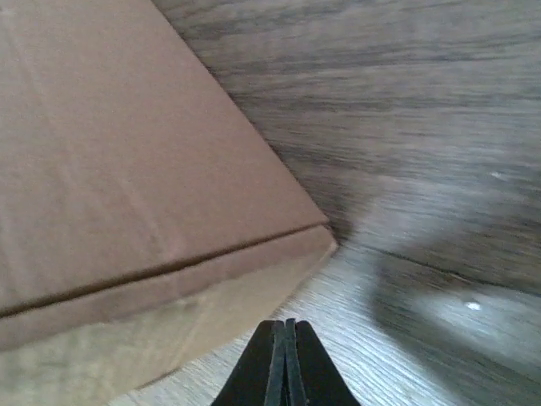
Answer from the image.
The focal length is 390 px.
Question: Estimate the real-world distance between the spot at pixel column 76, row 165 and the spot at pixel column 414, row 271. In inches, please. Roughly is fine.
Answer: 3 in

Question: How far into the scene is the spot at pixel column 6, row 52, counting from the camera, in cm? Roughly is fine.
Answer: 9 cm

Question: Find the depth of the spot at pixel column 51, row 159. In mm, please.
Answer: 73 mm

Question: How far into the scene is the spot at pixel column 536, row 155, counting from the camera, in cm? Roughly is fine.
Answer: 7 cm

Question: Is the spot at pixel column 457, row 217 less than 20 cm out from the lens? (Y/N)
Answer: Y

